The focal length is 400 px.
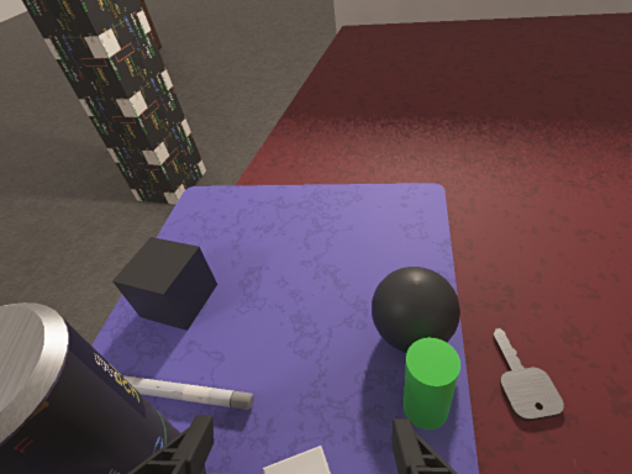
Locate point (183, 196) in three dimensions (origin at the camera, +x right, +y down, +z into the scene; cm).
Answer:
(-12.9, -3.9, 38.5)

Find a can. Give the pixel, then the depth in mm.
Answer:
(68, 401), 113 mm

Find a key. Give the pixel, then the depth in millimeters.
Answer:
(526, 386), 215 millimeters

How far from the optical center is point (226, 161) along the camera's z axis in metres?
1.64

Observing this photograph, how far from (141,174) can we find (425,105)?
3.947 ft

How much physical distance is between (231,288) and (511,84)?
1.303ft

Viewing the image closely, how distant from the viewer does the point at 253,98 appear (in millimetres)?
2028

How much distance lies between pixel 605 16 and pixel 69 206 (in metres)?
1.70

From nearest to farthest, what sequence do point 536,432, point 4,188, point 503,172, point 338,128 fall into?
point 536,432, point 503,172, point 338,128, point 4,188

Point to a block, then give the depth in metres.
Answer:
(167, 282), 0.250 metres

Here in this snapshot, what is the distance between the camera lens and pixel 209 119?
1.93 meters

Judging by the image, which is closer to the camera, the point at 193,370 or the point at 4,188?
the point at 193,370

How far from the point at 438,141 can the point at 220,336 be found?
28.1 centimetres

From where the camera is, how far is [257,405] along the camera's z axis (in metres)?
0.23

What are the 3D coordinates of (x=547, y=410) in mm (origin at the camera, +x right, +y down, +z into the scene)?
(120, 90, 205)

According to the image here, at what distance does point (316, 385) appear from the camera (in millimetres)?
233

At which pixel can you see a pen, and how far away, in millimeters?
(193, 393), 230 millimeters

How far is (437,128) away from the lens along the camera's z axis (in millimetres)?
414

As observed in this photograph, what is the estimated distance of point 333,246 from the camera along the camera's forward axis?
311mm

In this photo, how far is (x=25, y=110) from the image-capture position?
231.4 centimetres

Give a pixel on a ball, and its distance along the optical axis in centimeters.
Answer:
(415, 307), 20.8 centimeters

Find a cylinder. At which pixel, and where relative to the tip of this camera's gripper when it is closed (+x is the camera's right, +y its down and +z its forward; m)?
(430,382), offset (0.055, -0.011, 0.022)

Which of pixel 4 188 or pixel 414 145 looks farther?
pixel 4 188
